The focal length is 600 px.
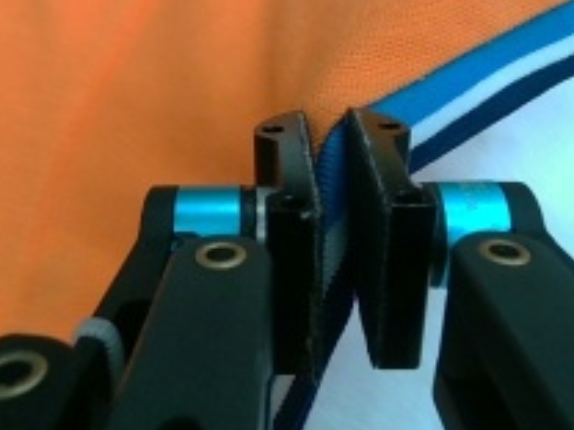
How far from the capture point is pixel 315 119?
0.131 m

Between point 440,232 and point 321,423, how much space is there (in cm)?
6.7

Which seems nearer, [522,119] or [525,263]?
[525,263]

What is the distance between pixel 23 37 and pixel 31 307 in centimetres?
8.8

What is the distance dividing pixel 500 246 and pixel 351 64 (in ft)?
0.213

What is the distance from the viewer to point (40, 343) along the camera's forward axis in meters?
0.063

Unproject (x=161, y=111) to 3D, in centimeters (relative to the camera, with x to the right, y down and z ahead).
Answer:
(-3.5, -2.9, 16.7)

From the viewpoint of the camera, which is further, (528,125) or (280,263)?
(528,125)

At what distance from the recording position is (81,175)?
0.518ft

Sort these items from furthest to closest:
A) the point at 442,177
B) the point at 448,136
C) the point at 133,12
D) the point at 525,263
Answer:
1. the point at 133,12
2. the point at 442,177
3. the point at 448,136
4. the point at 525,263

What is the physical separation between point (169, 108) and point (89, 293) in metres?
0.056

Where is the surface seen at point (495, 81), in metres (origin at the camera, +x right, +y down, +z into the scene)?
(0.048, -0.031, 0.137)

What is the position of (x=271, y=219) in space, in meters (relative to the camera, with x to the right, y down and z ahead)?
(-0.002, 0.001, 0.084)

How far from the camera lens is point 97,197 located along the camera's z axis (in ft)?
0.506

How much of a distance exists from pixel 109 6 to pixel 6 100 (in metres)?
0.043

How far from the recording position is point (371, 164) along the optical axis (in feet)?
0.311

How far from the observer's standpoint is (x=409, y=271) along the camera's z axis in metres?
0.087

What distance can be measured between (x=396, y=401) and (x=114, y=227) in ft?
0.260

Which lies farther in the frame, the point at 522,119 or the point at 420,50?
the point at 522,119

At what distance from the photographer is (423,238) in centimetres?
8.5

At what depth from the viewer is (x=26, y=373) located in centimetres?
6.1

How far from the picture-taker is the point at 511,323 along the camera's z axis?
6.3 cm

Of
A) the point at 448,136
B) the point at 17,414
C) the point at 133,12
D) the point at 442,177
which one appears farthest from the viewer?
the point at 133,12
